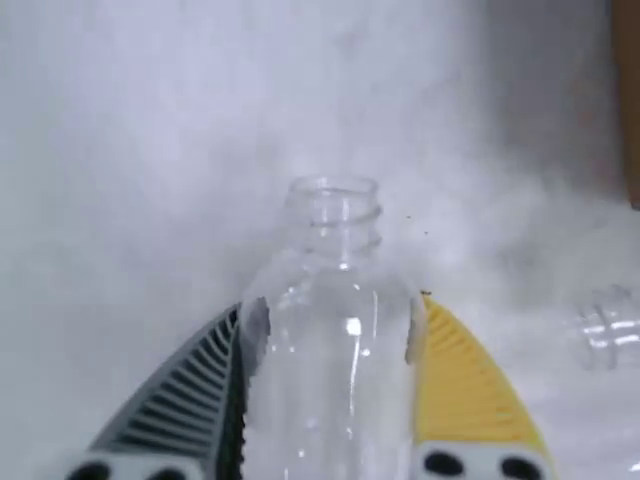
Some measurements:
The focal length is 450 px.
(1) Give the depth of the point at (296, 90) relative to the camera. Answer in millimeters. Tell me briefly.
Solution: The distance from the camera to the point at (296, 90) is 126 millimeters.
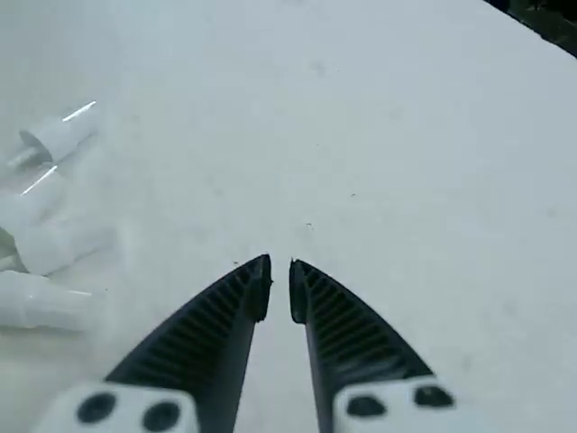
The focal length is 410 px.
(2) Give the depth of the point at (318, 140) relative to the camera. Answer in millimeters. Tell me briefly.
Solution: The distance from the camera to the point at (318, 140) is 275 millimeters.
